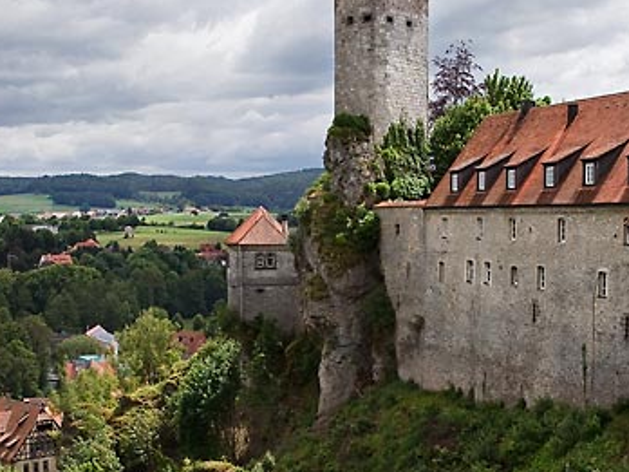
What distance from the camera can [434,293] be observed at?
139 ft

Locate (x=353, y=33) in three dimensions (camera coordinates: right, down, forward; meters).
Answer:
(1.87, -9.70, 48.85)

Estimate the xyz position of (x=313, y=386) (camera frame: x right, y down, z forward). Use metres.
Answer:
(-0.04, 7.24, 49.34)

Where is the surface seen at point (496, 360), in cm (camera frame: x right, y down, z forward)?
(680, 466, 3810)

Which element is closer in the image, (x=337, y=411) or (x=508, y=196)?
(x=508, y=196)

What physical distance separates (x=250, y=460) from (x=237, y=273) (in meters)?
10.8

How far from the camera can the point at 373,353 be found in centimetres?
4640

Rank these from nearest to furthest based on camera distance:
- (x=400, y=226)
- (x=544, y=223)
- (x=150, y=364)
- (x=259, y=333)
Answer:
(x=544, y=223) < (x=400, y=226) < (x=259, y=333) < (x=150, y=364)

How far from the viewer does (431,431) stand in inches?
1527

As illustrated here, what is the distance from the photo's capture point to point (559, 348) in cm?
3451

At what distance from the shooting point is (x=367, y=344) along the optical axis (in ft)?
153

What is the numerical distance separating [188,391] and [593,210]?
27.9 metres

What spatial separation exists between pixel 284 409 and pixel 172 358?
25.3 meters

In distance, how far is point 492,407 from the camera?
38053 millimetres

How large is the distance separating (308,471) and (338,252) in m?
9.96

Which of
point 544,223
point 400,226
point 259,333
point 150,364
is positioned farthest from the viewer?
point 150,364

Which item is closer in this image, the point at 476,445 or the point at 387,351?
the point at 476,445

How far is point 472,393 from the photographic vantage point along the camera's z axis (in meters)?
39.8

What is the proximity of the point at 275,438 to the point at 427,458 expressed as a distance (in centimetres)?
1242

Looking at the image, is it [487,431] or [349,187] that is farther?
[349,187]

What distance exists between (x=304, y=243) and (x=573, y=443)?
2027 centimetres

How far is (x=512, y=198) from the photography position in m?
37.0

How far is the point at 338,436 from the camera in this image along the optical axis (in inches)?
1707
